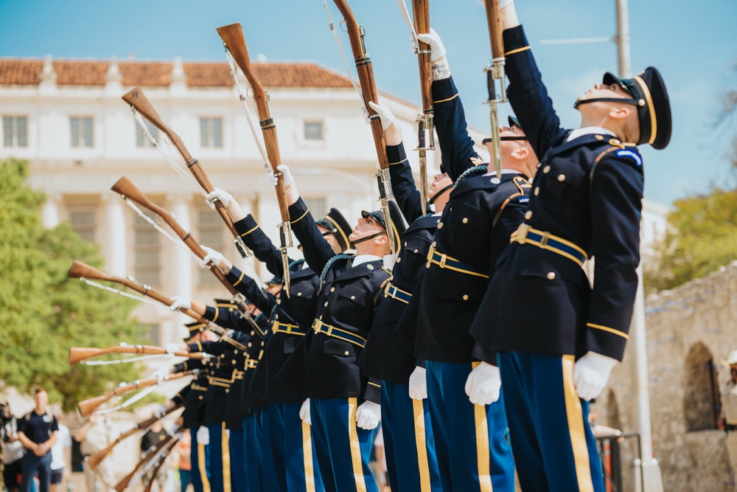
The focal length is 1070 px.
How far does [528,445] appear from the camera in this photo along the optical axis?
160 inches

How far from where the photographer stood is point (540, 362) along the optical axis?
3926 millimetres

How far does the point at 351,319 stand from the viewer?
6.73 m

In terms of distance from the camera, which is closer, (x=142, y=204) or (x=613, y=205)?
(x=613, y=205)

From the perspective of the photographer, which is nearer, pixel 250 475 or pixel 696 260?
pixel 250 475

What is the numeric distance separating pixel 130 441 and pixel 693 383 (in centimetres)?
794

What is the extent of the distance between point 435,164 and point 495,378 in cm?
338

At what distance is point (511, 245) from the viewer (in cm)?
416

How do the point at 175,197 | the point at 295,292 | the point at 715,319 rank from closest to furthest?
the point at 295,292 < the point at 715,319 < the point at 175,197

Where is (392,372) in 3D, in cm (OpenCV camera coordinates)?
(12, 64, 548)

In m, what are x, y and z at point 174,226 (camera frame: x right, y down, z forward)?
(-1.67, -0.16, 9.23)

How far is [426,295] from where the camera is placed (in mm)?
4887

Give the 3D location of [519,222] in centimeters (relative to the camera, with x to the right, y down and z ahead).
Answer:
(66, -10, 467)

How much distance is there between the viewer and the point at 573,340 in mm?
3883

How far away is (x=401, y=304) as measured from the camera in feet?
18.3

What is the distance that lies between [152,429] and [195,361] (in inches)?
257

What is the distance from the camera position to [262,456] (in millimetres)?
8812

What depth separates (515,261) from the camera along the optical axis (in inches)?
160

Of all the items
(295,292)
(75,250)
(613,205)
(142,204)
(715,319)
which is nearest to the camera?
(613,205)

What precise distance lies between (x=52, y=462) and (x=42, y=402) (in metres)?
0.94

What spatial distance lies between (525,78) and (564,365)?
115cm

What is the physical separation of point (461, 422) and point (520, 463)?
23.4 inches
